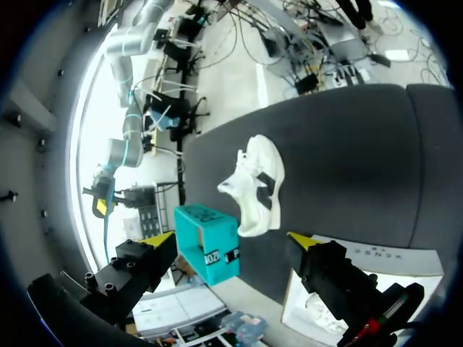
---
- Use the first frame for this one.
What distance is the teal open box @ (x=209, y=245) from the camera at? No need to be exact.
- 515 mm.
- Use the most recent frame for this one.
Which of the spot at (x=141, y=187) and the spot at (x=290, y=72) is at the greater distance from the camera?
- The spot at (x=141, y=187).
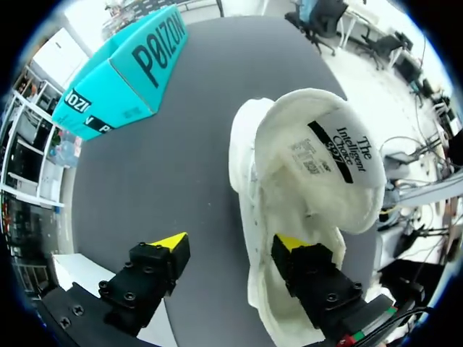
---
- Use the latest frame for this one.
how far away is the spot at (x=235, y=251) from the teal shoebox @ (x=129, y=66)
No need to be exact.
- 325 mm.
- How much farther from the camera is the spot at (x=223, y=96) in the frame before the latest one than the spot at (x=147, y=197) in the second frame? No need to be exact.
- 1740 mm.
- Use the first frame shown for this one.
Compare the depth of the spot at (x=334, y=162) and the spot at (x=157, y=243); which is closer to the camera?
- The spot at (x=157, y=243).
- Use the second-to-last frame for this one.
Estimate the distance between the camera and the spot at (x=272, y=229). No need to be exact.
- 452 mm.
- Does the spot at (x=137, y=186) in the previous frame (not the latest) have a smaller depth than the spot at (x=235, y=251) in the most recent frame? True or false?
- False.
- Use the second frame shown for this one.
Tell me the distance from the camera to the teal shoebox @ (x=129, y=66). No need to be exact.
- 152 mm.
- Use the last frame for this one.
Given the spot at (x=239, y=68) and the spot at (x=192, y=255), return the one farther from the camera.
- The spot at (x=239, y=68).
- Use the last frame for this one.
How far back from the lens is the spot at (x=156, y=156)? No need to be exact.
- 232 mm.
